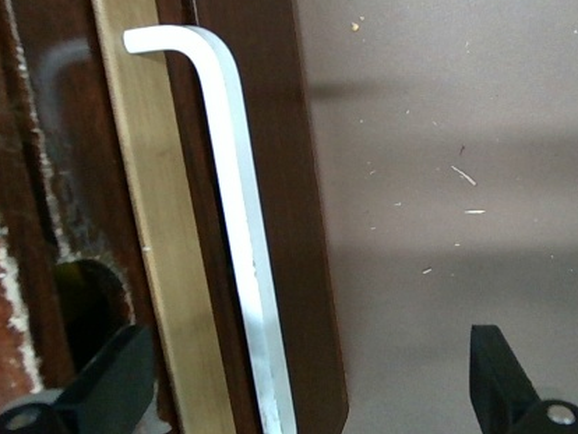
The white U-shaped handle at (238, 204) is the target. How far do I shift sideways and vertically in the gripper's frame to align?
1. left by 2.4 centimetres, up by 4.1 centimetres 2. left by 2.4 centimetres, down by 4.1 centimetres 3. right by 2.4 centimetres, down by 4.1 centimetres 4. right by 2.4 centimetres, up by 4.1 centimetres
1
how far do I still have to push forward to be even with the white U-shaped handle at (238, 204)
0.9 centimetres
